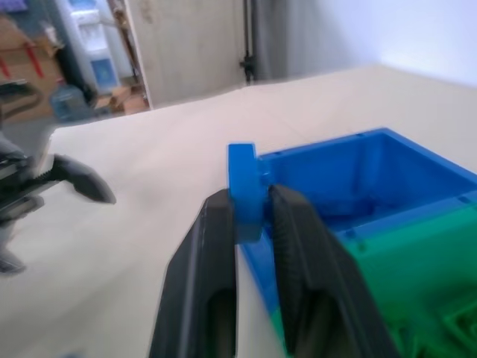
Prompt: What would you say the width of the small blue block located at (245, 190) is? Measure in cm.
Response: It's about 1.2 cm across.

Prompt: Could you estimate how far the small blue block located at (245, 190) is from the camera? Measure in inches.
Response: Maybe 3.7 in.

